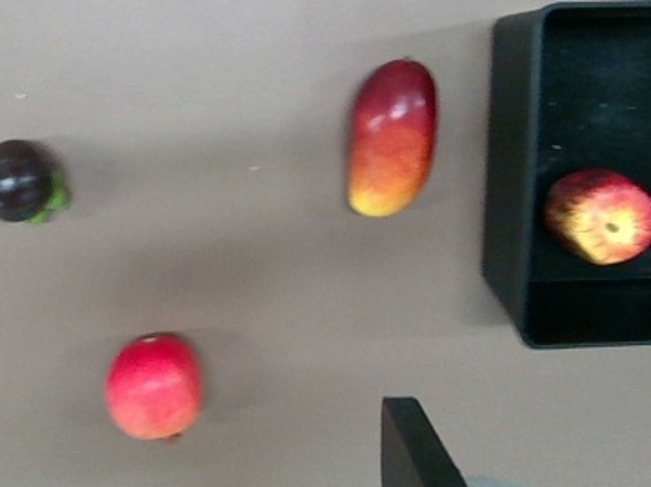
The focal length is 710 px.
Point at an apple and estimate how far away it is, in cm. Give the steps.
Pixel: (602, 215)
Opposite edges: (567, 248), (634, 182)
Size in pixels = sqrt((634 - 567)**2 + (248 - 182)**2) = 94 px
Real size ~ 6.8 cm
Depth = focal length * real size / size in pixels = 710 * 6.8 / 94 = 51.4 cm
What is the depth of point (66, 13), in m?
0.539
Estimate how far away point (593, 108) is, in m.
0.558
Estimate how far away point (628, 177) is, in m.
0.570
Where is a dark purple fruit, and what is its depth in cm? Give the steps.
Pixel: (17, 173)
Opposite edges: (15, 140), (15, 220)
Size in pixels = 220 - 140 = 80 px
Real size ~ 5.9 cm
Depth = focal length * real size / size in pixels = 710 * 5.9 / 80 = 52.4 cm
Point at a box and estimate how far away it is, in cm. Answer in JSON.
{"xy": [599, 82], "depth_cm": 55.4}
